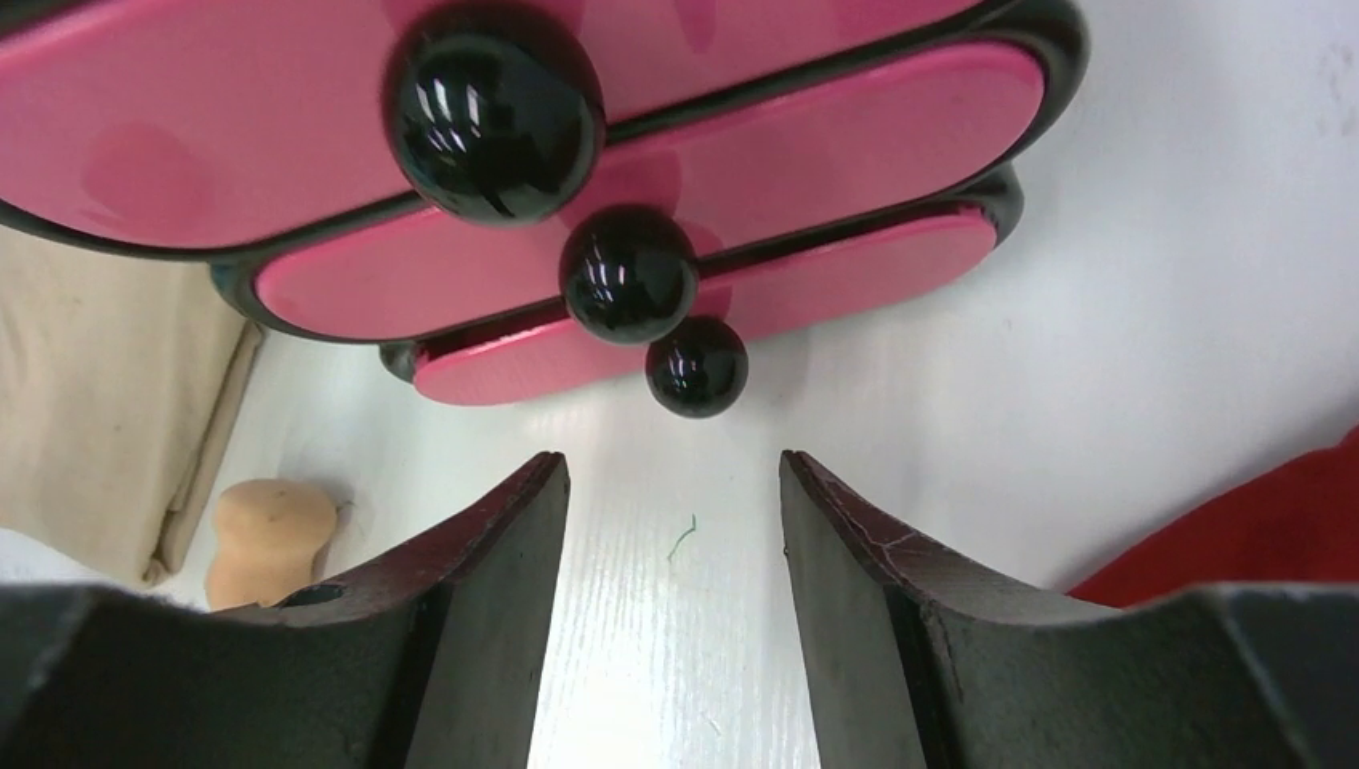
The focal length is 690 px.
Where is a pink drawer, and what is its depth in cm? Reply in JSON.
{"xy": [880, 268], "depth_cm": 19.2}
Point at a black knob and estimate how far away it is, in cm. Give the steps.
Location: (696, 359)
Opposite edges: (658, 399), (739, 339)
Apparent size = √((739 - 658)² + (399 - 339)²) = 101 px
Actual size ≈ 2.9 cm
Depth = focal length · actual size / apparent size = 690 · 2.9 / 101 = 19.8 cm
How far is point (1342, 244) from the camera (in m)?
0.198
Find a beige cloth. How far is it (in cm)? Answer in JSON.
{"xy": [125, 340], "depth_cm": 28.2}
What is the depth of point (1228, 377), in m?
0.197
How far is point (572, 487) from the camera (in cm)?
24.1
